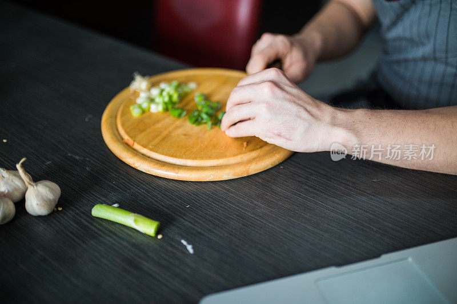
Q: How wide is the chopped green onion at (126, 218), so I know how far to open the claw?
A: Maybe 1.7 cm.
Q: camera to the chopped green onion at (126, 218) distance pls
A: Looks like 60.4 cm.
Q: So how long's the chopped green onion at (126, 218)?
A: 8.5 cm, roughly.
